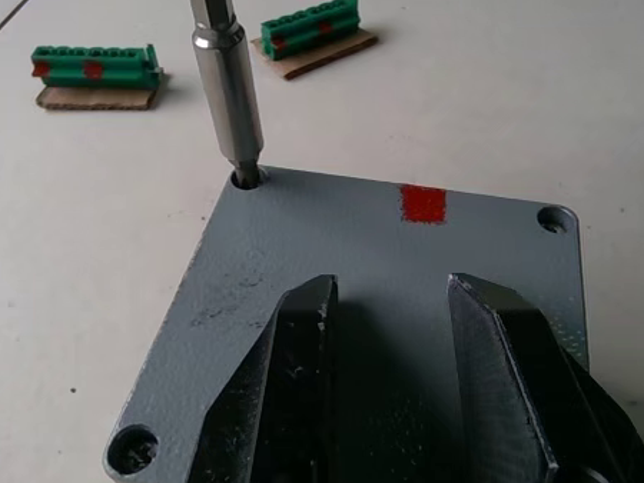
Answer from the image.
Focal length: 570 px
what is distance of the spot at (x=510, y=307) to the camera Around 0.077 m.
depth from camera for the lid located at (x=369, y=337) Around 0.091 m.
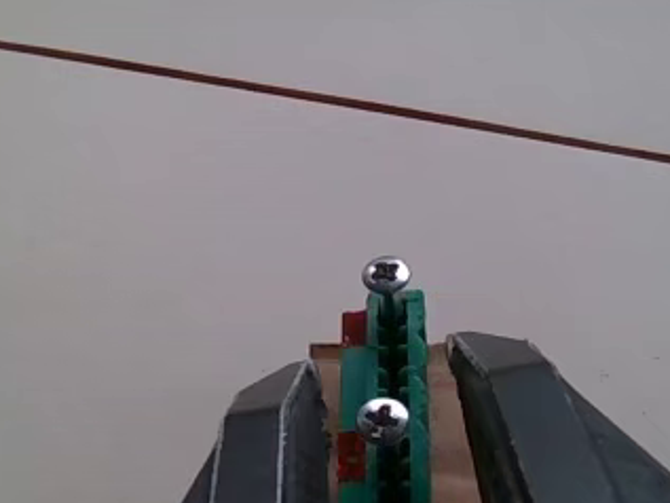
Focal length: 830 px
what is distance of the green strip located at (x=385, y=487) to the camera Around 0.096 m.
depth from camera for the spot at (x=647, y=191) Around 0.148 m.
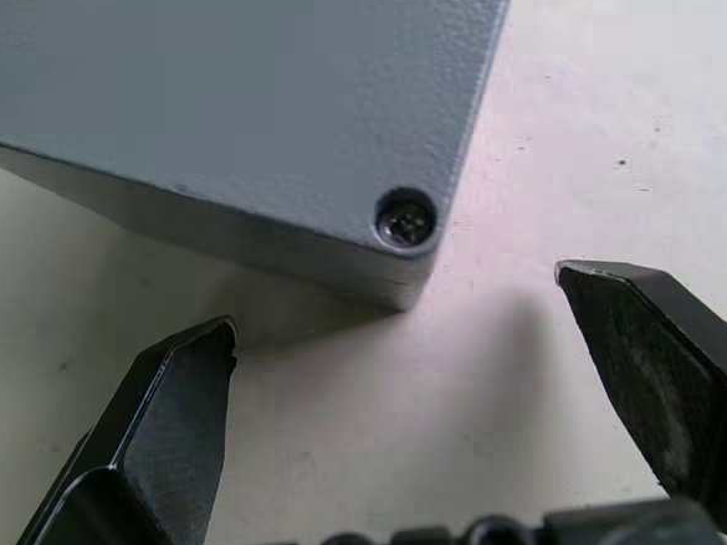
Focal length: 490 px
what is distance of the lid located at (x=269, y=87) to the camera Around 0.065 m.
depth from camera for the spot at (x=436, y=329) Around 0.114 m.
